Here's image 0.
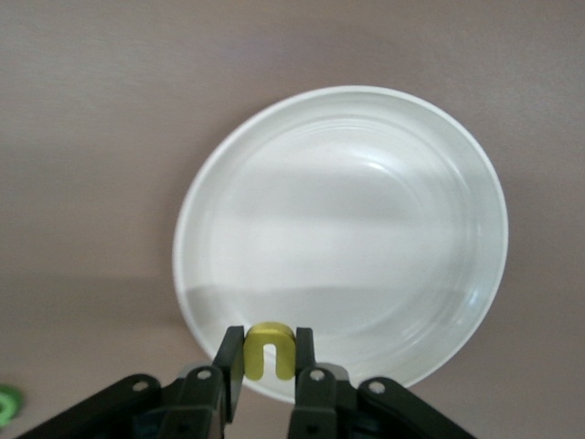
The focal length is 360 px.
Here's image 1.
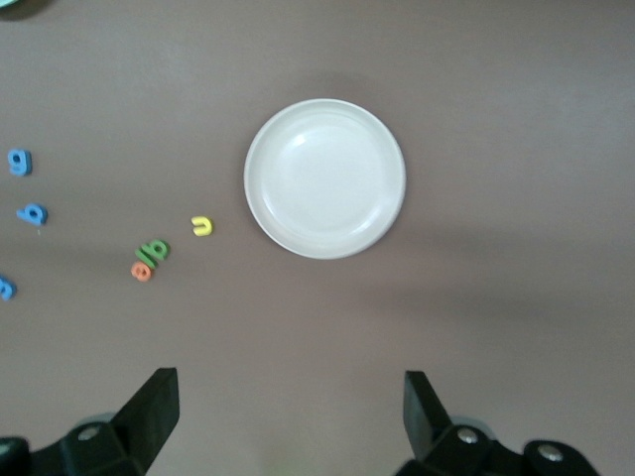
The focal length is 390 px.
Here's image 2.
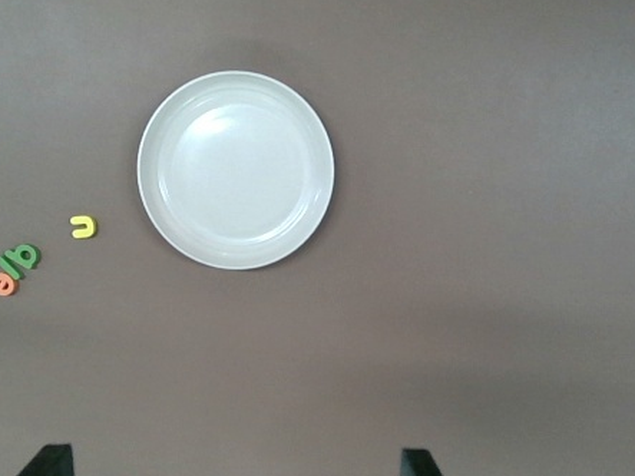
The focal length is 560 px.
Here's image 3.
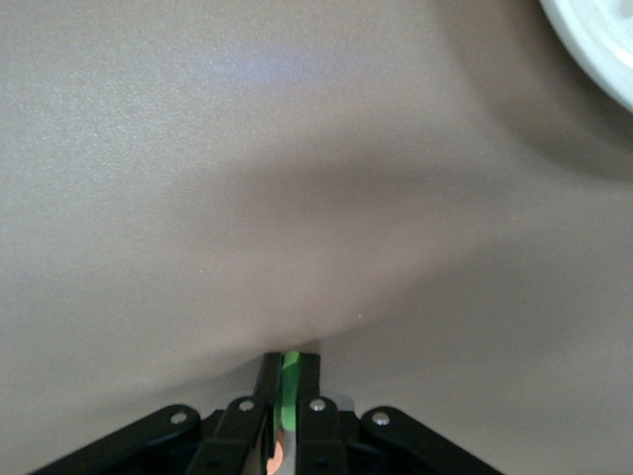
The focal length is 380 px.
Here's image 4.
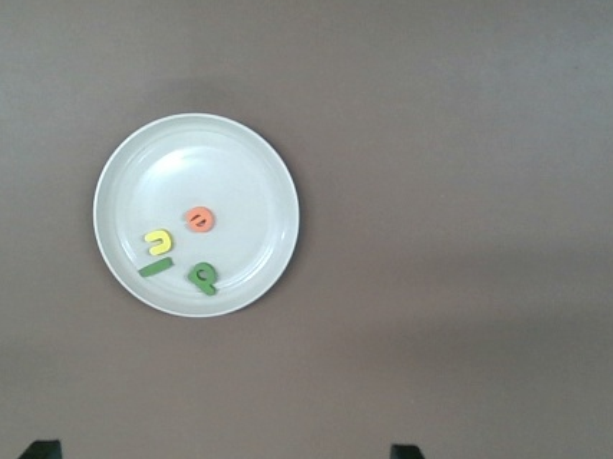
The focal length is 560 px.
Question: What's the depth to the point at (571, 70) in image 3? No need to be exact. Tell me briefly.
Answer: Looks like 14 centimeters.

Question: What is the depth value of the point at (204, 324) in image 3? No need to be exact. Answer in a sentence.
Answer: The camera is 15 centimeters from the point at (204, 324) in image 3.

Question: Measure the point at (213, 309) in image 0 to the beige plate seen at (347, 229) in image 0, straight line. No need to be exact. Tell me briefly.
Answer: Close to 10 centimeters.

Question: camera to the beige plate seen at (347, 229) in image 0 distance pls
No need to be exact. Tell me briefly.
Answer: 22 centimeters from the camera.

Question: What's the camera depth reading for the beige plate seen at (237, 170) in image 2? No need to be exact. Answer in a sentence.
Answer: The depth is 58 centimeters.

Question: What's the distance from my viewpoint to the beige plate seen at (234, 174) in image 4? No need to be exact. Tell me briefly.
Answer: 55 centimeters.

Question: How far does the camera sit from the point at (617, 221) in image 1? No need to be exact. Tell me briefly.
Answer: Depth: 50 centimeters.

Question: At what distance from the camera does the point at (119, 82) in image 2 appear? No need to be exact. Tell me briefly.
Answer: Estimated at 56 centimeters.

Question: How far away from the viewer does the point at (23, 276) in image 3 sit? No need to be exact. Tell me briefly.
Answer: Approximately 14 centimeters.

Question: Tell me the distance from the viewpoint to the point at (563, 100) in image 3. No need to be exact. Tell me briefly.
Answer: Maybe 14 centimeters.

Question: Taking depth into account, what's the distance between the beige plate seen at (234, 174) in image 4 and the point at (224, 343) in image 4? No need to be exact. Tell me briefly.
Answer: ~18 centimeters

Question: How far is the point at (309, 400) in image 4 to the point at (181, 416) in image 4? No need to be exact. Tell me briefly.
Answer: Close to 14 centimeters.

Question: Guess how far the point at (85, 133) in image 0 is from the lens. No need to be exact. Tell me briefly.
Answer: Depth: 20 centimeters.

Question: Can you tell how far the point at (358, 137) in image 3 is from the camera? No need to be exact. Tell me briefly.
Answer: 14 centimeters, roughly.

